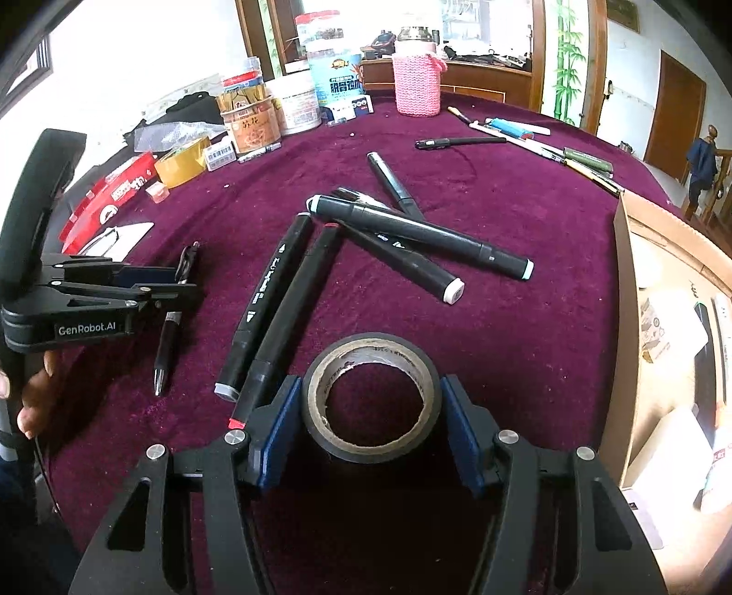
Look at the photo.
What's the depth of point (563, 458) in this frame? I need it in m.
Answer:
0.059 m
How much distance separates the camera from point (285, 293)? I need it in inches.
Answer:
6.4 in
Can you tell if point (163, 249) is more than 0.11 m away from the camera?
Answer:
yes
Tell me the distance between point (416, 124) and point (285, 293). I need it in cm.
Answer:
36.4 cm
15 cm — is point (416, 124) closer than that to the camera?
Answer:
no
